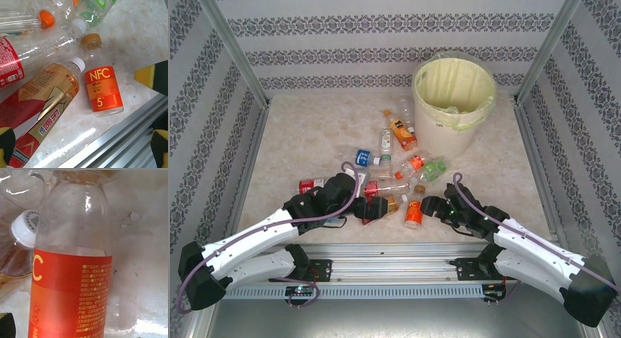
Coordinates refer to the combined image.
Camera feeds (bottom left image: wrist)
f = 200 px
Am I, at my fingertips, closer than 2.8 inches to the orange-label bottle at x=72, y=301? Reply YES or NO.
YES
